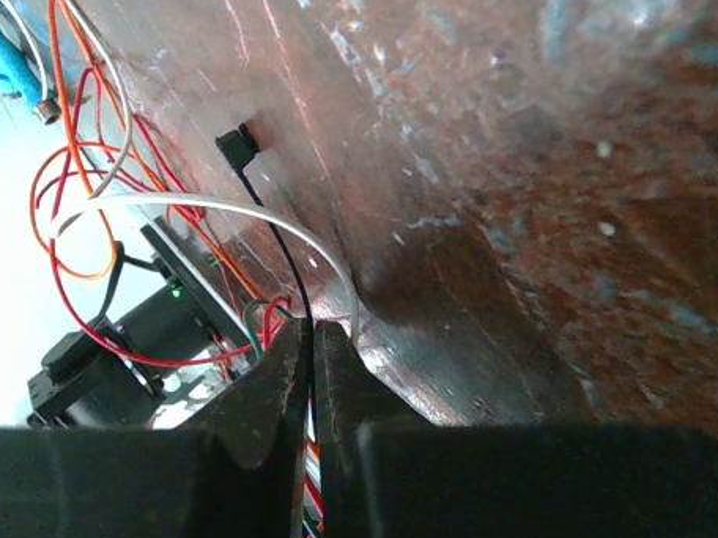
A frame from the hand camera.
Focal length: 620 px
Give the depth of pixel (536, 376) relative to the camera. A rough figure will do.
Approx. 9 cm
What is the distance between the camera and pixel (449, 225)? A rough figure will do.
Approx. 8 cm
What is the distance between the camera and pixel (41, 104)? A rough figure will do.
Approx. 49 cm
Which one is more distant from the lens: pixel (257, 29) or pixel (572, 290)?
Pixel (257, 29)
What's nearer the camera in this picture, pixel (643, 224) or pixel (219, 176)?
Pixel (643, 224)
